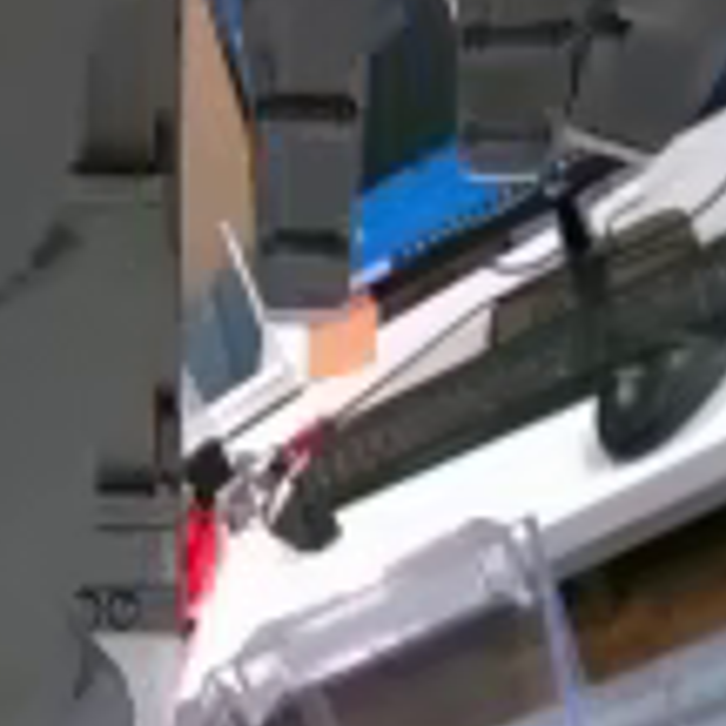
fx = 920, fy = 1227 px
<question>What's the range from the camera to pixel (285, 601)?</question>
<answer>26.7 in</answer>
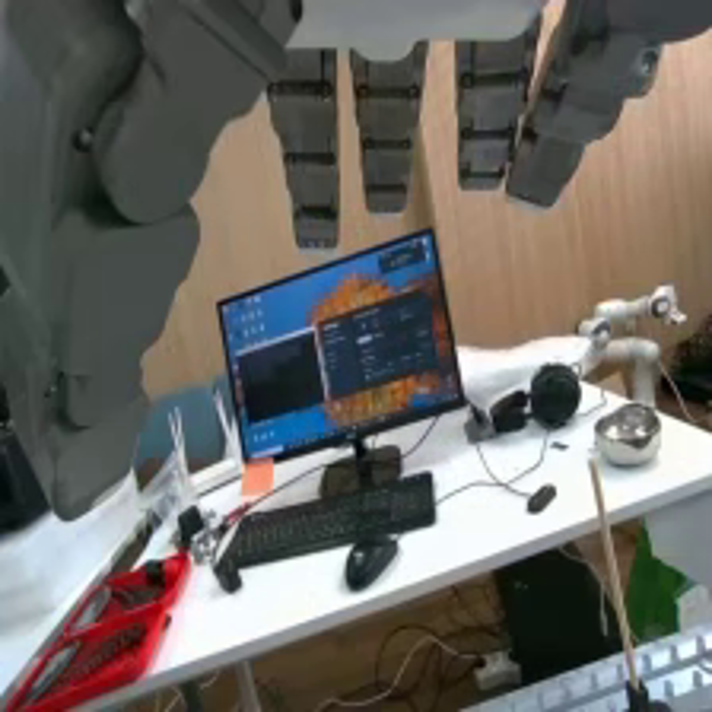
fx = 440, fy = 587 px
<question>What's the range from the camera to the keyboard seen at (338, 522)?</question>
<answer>34.2 in</answer>
